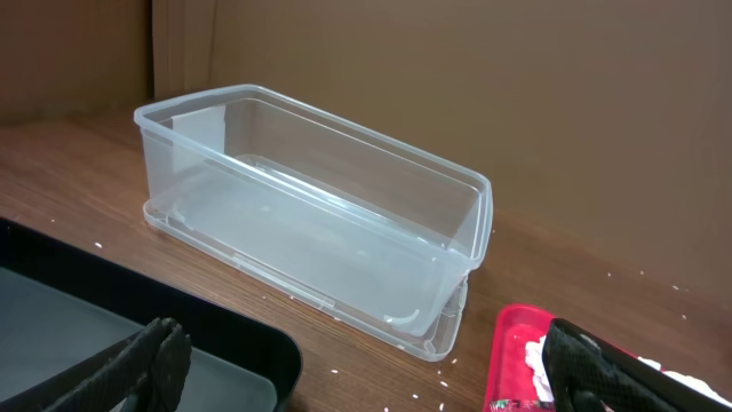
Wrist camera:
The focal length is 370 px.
### How much further from the camera does point 558,63 appear to be than point 397,234? I need it in millimetres.
around 234 millimeters

### please estimate depth for point 49,123
I need it in millimetres.
around 466 millimeters

### How far off is point 593,22 from whoever took this picture? I need it in millimetres.
around 471 millimeters

### Does point 459,136 appear closer to the camera than point 701,365 in this picture? (yes/no)
no

